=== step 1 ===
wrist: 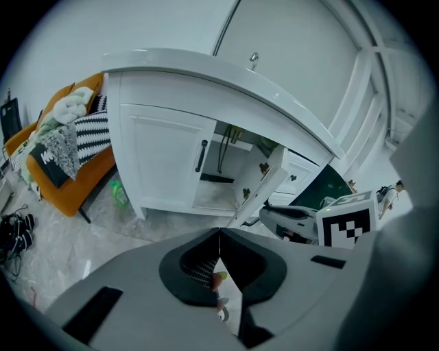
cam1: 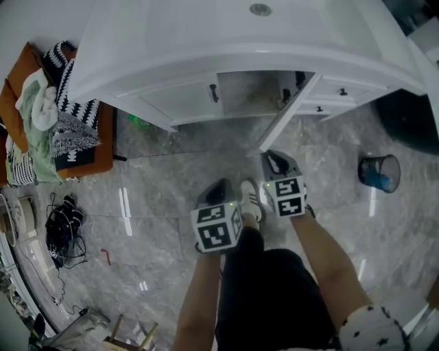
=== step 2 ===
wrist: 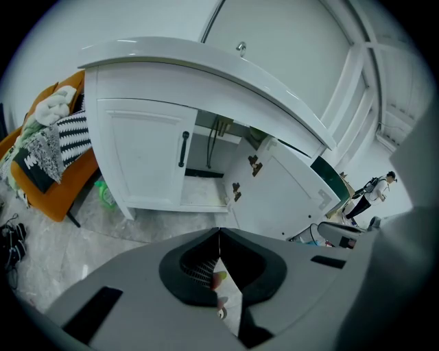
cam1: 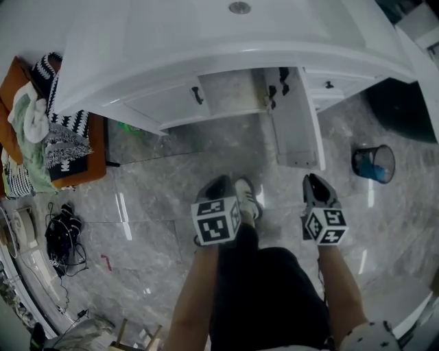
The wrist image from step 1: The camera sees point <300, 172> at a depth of 433 millimetres.
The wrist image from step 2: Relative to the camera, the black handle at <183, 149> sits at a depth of 282 millimetres.
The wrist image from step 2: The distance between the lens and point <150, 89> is 173 millimetres.
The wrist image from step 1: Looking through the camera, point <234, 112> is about 258 millimetres away.
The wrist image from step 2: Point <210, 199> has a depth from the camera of 604 millimetres.
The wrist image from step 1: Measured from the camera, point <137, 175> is 353 millimetres away.
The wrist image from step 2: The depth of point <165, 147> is 287 millimetres.
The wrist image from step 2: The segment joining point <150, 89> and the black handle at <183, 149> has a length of 177 millimetres.
